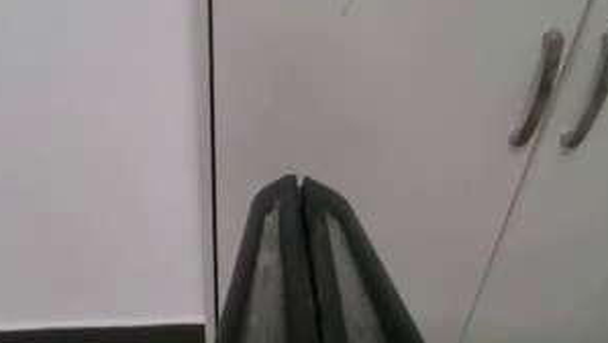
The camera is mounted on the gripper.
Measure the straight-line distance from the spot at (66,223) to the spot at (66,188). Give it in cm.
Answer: 6.1
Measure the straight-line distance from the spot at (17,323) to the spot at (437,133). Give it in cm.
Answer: 74.5
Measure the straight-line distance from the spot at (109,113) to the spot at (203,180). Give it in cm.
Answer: 33.7
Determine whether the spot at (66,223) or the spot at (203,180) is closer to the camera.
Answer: spot at (203,180)
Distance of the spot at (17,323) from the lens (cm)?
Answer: 95.8
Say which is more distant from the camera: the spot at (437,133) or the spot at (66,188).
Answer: spot at (66,188)
